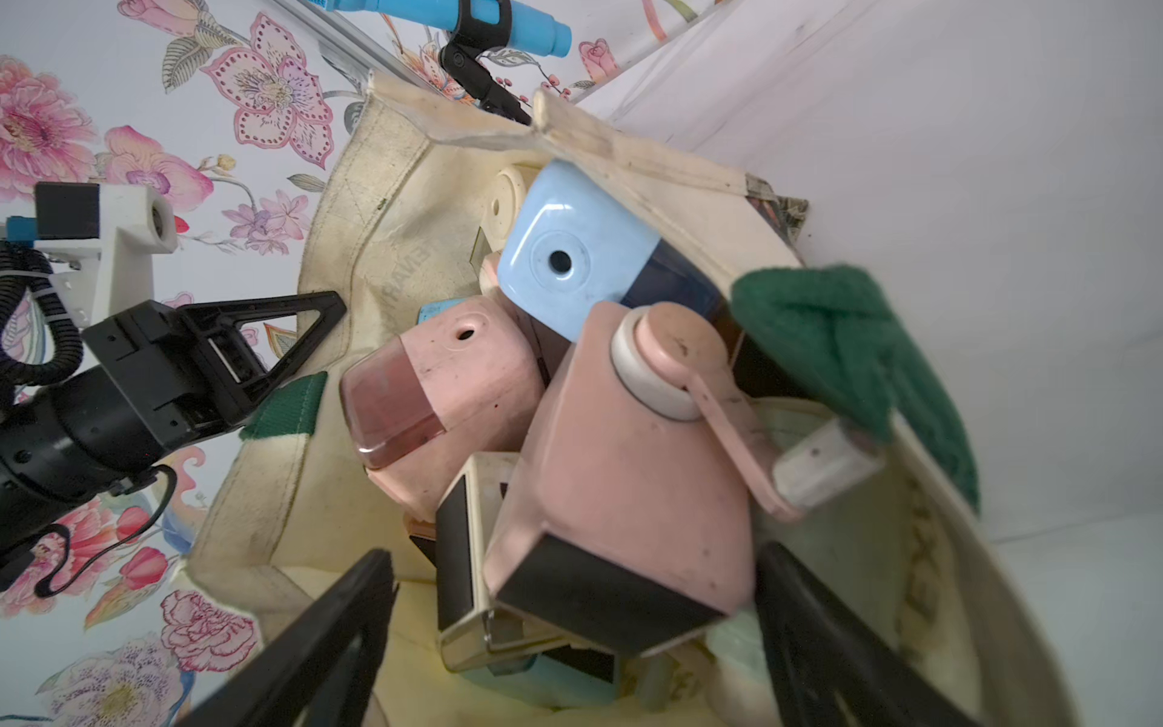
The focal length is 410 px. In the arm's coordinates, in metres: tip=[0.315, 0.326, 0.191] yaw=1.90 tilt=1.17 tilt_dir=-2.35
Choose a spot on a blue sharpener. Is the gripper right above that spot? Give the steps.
Blue sharpener: pixel (579, 251)
Going straight down, the gripper lands at: (830, 587)
Offset right in the picture ≈ 0.001 m
Offset up in the picture ≈ 0.095 m
Picture right, in the arm's axes = (cos(yaw), sin(yaw)) = (cos(1.90), sin(1.90)) = (-0.323, 0.946)
Picture up, in the arm's axes = (-sin(yaw), cos(yaw)) = (-0.946, -0.323)
Move = offset right × picture right + offset up × picture up = 0.001 × (-0.323, 0.946) + 0.095 × (-0.946, -0.323) = (-0.090, -0.030) m
Goal = tip + move = (0.315, 0.326) + (-0.090, -0.030) = (0.225, 0.296) m
Distance to move = √((-0.090)² + (-0.030)²) = 0.095 m
Lined up (within 0.02 m)? 0.095 ≥ 0.02, so no
